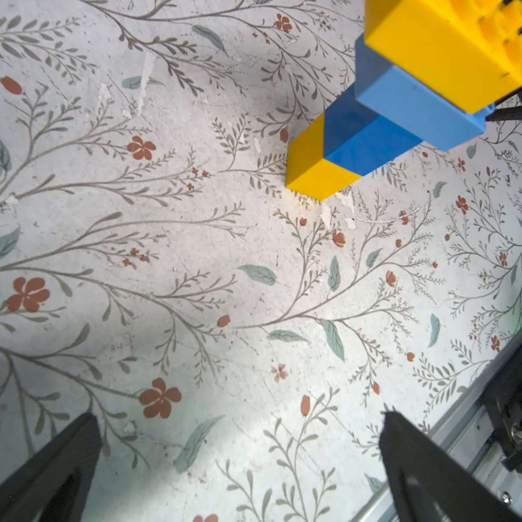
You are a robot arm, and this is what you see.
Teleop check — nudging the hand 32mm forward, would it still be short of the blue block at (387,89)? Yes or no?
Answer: Yes.
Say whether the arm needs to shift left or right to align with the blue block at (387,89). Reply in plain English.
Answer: Right, I think.
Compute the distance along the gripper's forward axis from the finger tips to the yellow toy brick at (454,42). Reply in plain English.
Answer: Approx. 59mm.
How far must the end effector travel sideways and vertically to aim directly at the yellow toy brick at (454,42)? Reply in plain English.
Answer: About 74mm right and 105mm up.
